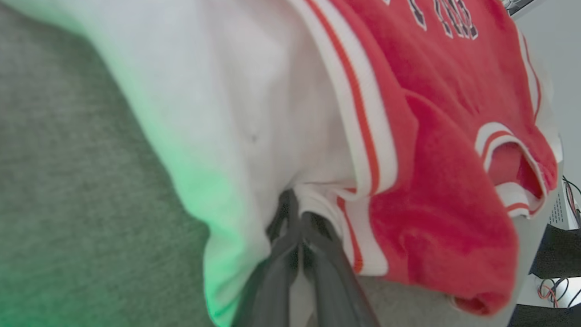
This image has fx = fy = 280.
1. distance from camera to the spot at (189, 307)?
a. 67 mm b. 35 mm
a
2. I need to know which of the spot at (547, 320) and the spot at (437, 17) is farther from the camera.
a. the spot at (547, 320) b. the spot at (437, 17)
a
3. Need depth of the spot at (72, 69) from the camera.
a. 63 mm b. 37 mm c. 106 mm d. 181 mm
a
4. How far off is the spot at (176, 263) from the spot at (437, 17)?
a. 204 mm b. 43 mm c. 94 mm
a
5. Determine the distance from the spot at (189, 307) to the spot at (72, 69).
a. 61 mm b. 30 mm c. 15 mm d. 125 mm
a
